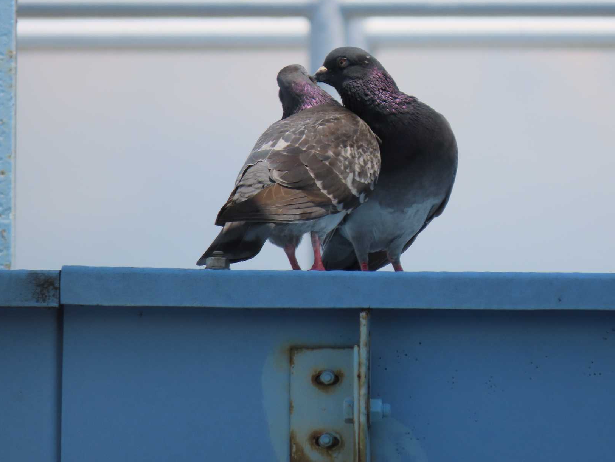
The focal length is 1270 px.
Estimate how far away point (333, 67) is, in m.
1.260
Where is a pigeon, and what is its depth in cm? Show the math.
Location: (401, 164)
Endpoints: (377, 60), (396, 269)
Apparent span = sqrt((396 - 377)^2 + (269 - 60)^2) = 210 px
True span: about 20.5 cm
Depth = focal length * true span / apparent span = 1270 * 20.5 / 210 = 124.0 cm
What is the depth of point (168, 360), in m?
0.828
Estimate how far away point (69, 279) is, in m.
0.817
